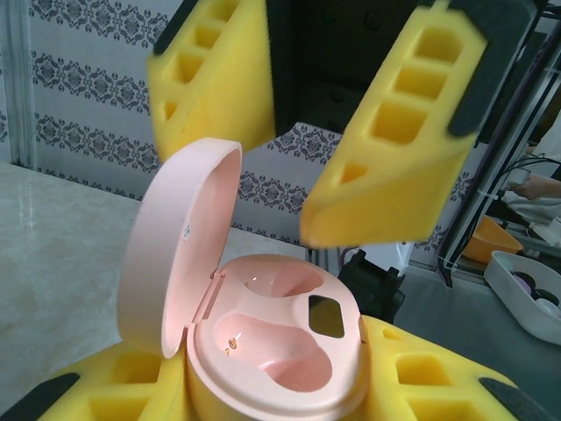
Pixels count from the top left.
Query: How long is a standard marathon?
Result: A standard marathon is about 42.2 kilometres long.
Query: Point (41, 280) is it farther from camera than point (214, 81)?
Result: Yes.
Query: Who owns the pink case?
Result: The photo can't tell.
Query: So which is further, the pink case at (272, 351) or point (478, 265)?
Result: point (478, 265)
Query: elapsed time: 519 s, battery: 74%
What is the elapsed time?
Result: 519 s.
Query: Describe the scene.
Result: An open pink case with empty hollows sits between yellow gripper fingers, with more yellow and black fingers above it. A pale marbled surface is on the left, and a patterned wall is behind. On the right are a dark grey surface, a white tray and an orange bowl.
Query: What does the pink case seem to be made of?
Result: It seems to be made of smooth plastic.
